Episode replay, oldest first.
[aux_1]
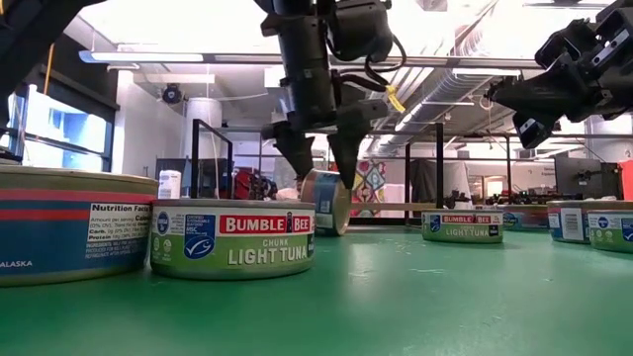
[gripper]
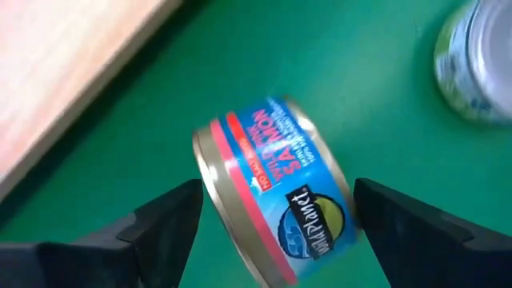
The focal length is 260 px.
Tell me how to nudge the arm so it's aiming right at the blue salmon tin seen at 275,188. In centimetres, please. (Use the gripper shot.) 0.4 to the left and 1.4 up
